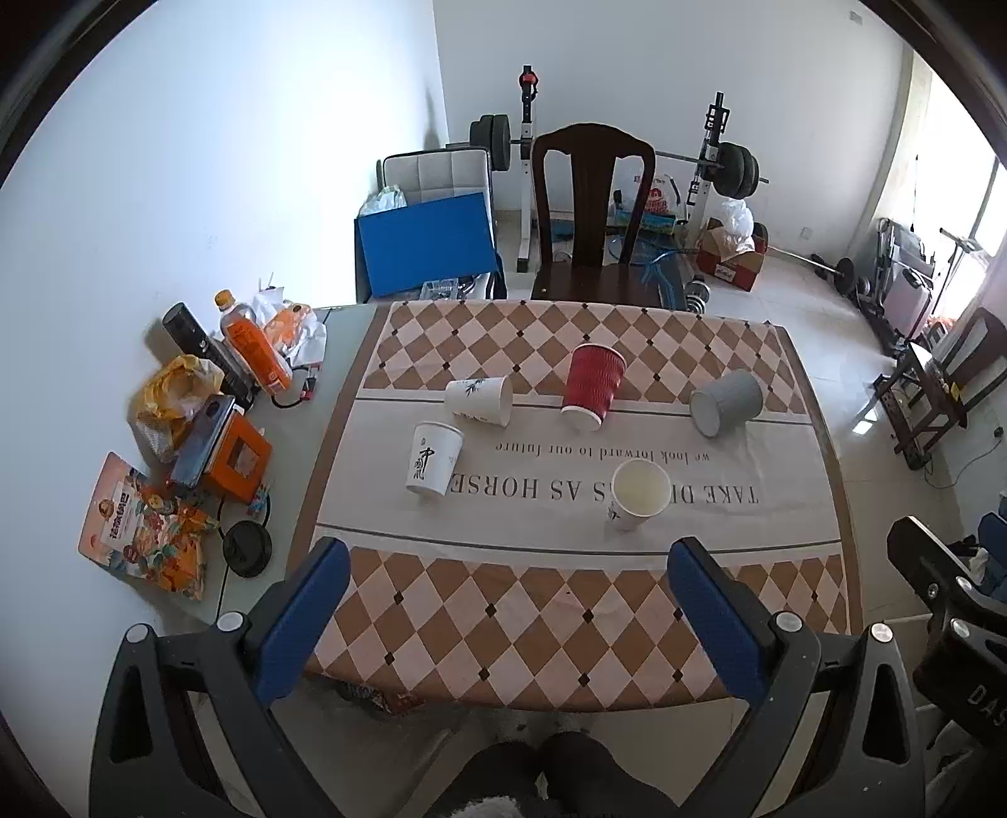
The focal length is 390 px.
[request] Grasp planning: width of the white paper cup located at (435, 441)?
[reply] 6.0 centimetres
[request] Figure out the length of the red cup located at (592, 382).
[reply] 13.1 centimetres
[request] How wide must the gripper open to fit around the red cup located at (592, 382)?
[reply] 7.4 centimetres
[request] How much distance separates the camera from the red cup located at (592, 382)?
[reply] 54.0 centimetres
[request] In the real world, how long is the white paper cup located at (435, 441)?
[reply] 9.7 centimetres
